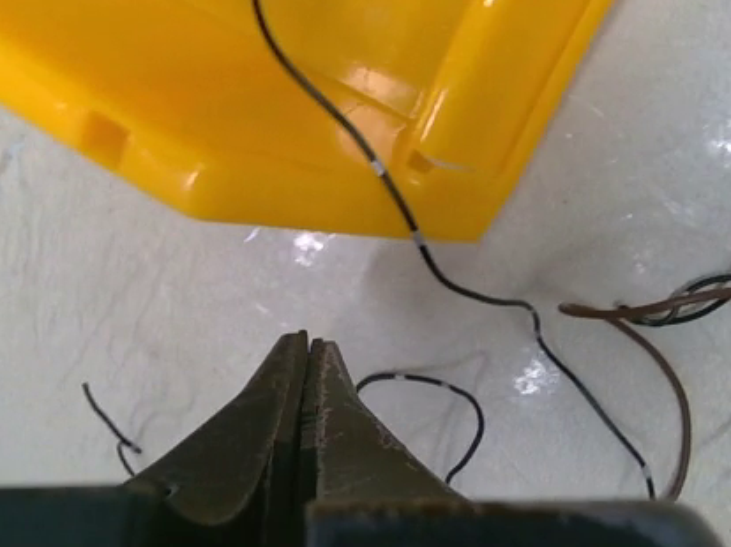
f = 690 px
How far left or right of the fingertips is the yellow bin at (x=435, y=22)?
right: 2.8cm
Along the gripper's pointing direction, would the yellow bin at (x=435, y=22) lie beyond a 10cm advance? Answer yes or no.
no
